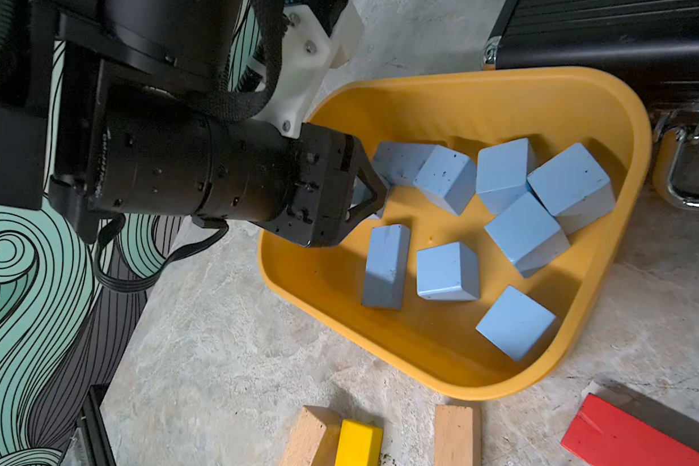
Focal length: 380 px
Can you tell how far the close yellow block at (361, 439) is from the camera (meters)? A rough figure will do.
0.27 meters.

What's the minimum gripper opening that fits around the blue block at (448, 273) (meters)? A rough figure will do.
0.04 meters.

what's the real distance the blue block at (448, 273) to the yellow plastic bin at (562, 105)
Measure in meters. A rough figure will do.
0.10 meters.

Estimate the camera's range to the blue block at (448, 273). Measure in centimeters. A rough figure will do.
24 centimeters.

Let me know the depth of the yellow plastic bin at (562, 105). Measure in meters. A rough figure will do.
0.20 meters.

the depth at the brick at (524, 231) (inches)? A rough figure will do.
8 inches.

